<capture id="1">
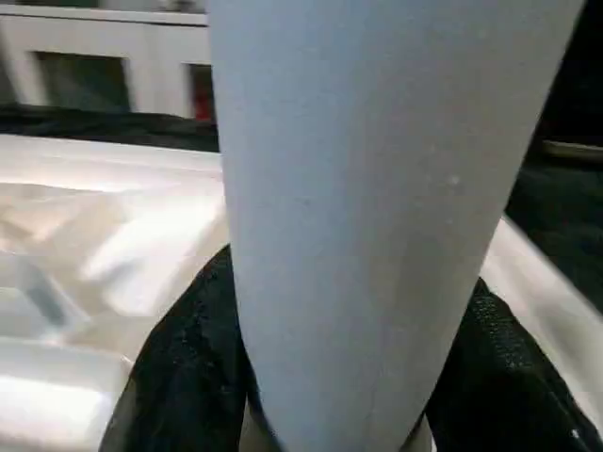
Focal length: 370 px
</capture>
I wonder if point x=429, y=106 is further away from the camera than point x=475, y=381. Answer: no
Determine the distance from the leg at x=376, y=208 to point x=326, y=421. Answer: approx. 0.043m
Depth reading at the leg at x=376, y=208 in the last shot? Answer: approx. 0.050m
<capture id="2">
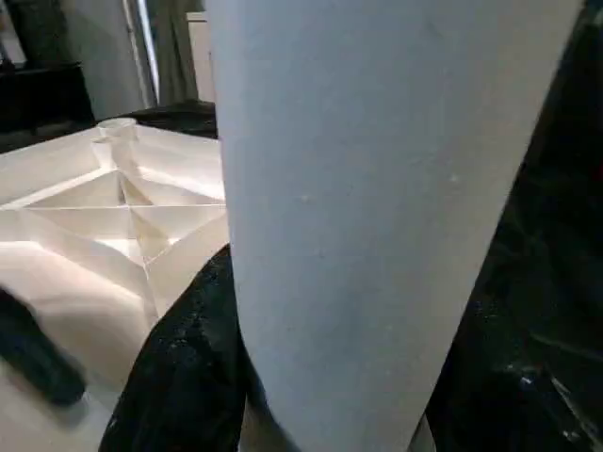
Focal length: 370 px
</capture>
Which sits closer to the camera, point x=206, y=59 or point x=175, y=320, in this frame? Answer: point x=175, y=320
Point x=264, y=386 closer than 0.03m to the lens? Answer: no
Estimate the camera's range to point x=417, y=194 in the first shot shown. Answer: approx. 0.049m
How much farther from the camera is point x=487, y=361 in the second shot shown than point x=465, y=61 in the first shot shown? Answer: 0.024m
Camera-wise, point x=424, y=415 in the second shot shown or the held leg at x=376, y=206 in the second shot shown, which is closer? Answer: the held leg at x=376, y=206 in the second shot shown
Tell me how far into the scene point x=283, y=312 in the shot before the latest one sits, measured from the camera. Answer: approx. 0.060m
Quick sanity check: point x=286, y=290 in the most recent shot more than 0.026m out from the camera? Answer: yes
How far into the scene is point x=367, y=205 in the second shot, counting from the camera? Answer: approx. 0.049m
